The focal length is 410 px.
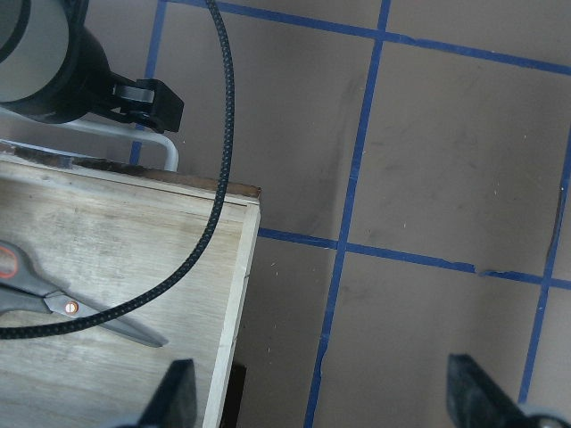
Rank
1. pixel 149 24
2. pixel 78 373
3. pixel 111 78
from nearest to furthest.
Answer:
pixel 111 78 → pixel 78 373 → pixel 149 24

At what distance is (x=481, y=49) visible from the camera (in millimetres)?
457

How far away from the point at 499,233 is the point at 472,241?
32 millimetres

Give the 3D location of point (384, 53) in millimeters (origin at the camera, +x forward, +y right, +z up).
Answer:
(456, 108, 178)

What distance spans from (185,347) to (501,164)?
38.4cm

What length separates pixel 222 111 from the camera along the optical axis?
17.90 inches

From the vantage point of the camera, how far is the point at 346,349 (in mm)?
466

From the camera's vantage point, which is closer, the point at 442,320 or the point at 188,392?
the point at 188,392

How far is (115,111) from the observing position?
42.2 centimetres

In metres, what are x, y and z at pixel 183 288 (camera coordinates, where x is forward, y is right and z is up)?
(0.351, -0.087, -0.062)

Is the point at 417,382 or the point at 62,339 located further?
the point at 417,382

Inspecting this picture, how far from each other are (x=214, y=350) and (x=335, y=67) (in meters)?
0.318

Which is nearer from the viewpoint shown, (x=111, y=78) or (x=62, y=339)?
(x=111, y=78)

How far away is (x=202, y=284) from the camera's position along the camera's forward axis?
352 millimetres

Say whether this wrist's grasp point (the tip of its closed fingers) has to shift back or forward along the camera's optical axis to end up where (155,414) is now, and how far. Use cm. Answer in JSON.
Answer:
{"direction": "back", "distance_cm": 5.0}

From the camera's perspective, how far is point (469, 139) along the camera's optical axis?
0.460 m

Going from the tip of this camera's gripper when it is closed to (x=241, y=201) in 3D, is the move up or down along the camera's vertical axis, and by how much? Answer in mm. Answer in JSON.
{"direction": "up", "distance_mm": 69}

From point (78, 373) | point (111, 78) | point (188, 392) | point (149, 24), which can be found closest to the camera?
point (188, 392)

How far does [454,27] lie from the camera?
0.456 m

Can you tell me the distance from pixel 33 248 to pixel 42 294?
0.136 feet

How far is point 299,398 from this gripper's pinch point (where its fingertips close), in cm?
34.0

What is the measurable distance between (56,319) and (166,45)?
11.76 inches

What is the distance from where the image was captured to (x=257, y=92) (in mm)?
455

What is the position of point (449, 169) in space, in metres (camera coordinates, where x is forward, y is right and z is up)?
(0.461, 0.181, 0.051)

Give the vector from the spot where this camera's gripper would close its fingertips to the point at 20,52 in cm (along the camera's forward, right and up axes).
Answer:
(4.2, -14.3, 13.8)

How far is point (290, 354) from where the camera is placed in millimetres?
465

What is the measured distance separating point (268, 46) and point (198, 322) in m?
0.299
